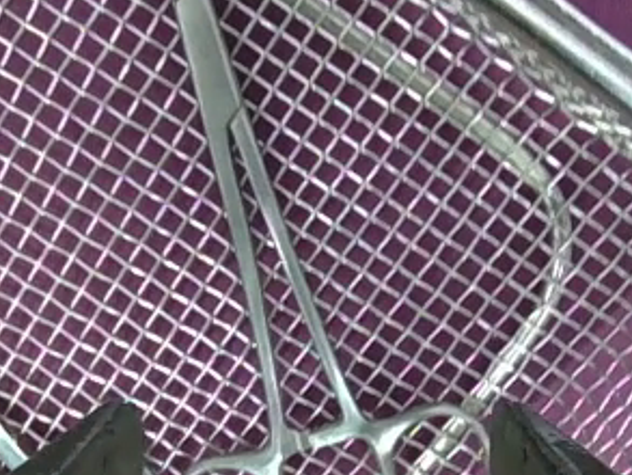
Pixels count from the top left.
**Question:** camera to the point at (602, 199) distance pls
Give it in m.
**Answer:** 0.187 m

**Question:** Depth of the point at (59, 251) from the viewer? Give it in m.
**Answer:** 0.193 m

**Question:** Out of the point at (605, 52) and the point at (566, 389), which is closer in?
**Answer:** the point at (605, 52)

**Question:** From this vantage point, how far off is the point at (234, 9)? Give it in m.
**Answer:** 0.182 m

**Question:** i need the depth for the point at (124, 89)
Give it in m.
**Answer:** 0.185 m

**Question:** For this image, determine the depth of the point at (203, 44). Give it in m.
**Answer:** 0.179 m

